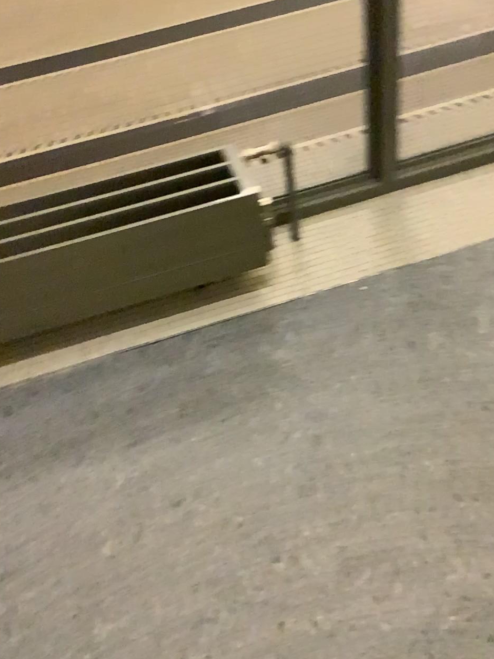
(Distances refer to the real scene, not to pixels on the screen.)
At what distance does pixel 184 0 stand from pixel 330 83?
2.89 ft

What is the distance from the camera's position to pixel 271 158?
6.98 feet

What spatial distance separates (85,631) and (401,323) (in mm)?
886

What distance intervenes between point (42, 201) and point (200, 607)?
923 millimetres

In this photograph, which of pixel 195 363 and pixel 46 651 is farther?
pixel 195 363

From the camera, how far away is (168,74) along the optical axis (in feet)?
8.99

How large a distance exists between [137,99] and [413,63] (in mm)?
884

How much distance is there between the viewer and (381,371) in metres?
1.74

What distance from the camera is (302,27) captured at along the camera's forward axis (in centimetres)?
286

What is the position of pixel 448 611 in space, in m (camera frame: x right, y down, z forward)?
(0.33, 0.46, 1.37)

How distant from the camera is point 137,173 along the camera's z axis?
6.39ft

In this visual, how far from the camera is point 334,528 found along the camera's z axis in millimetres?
1499

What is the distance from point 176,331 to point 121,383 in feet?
0.58

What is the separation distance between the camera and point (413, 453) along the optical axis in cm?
159

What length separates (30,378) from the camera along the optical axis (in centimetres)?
184

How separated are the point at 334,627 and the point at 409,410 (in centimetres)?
47

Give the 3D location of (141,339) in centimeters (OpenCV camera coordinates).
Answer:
(-24, 2, 188)

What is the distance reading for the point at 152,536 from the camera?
153cm

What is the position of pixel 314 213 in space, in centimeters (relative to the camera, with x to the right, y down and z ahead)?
(17, -30, 212)
